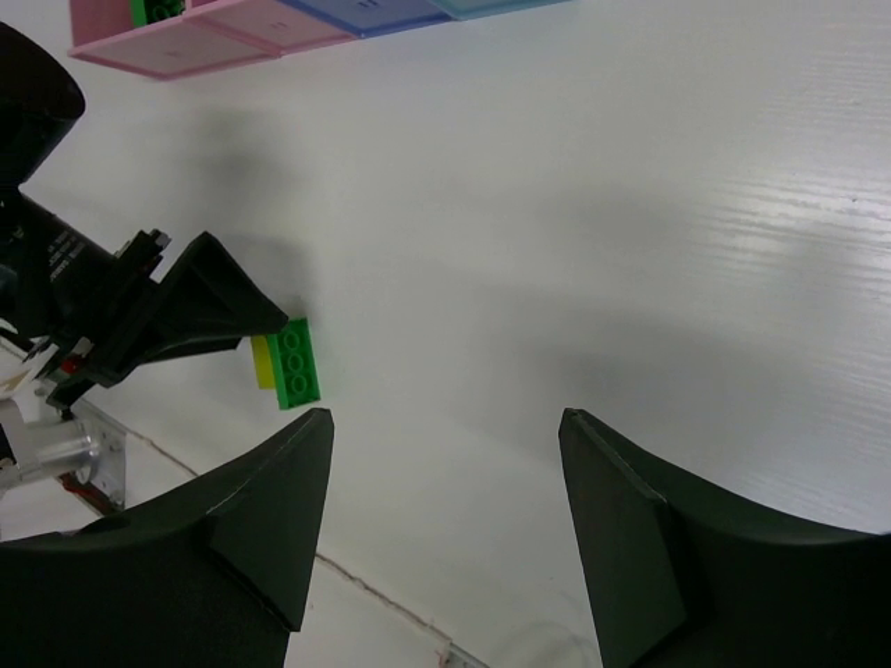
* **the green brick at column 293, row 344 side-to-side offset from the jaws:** 113 mm to the left
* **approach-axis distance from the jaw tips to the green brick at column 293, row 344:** 177 mm
